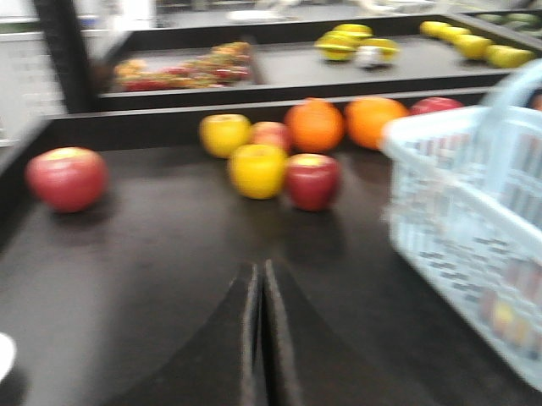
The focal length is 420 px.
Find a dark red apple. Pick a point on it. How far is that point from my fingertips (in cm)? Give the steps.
Where the fingertips would meet: at (261, 286), depth ≈ 12.0 cm
Dark red apple: at (269, 133), depth ≈ 69.8 cm
Ahead = object depth - fingertip depth = 69.8 - 12.0 = 57.8 cm
Right of the fingertips ≈ 1.4 cm
Down from the fingertips ≈ -11.3 cm
Straight-line distance = √(ahead² + right² + down²) = √(57.8² + 1.4² + (-11.3)²) = 58.9 cm
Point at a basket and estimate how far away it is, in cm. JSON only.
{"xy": [466, 213], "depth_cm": 35.5}
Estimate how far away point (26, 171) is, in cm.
65.7
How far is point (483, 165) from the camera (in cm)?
52.3
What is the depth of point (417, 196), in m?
0.408
